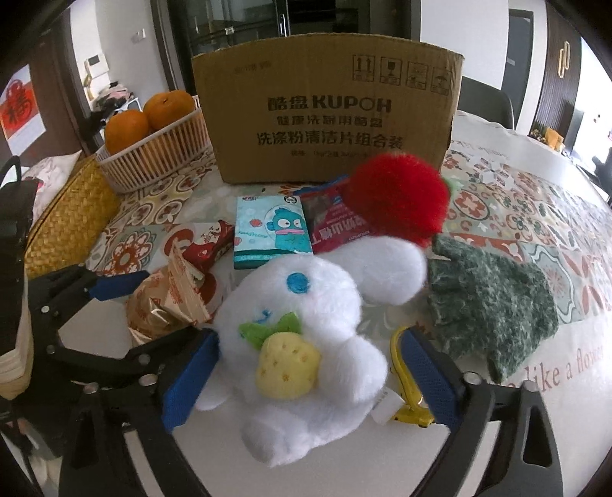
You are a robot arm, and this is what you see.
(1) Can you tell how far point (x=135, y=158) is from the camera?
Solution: 23.4 centimetres
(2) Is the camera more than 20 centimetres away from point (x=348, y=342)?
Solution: no
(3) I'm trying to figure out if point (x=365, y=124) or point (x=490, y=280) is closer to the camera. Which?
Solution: point (x=490, y=280)
